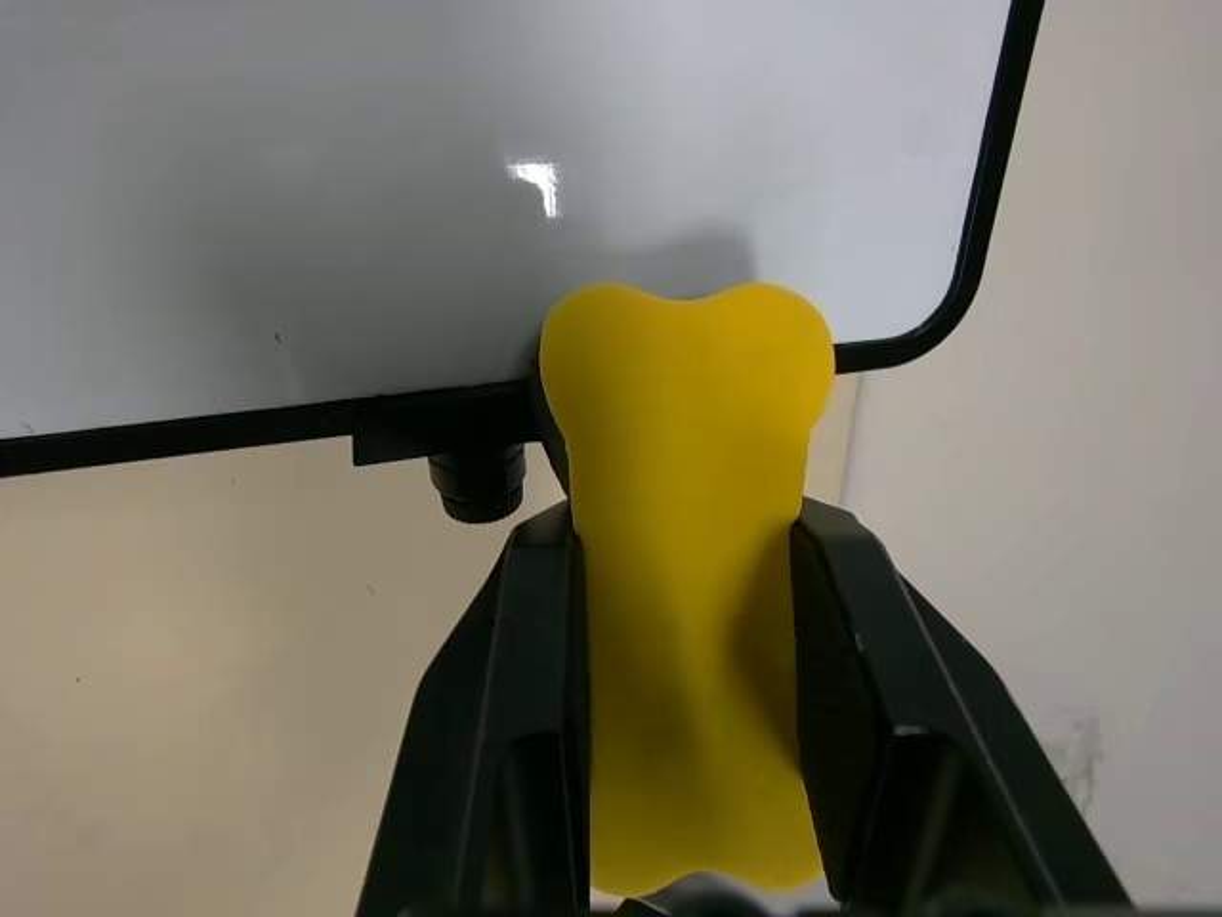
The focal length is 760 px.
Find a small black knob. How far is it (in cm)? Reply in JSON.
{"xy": [478, 486], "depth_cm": 9.9}
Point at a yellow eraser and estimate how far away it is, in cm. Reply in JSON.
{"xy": [688, 629], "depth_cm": 8.4}
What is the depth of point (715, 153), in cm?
9.3
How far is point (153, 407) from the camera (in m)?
0.085
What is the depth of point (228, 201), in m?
0.078
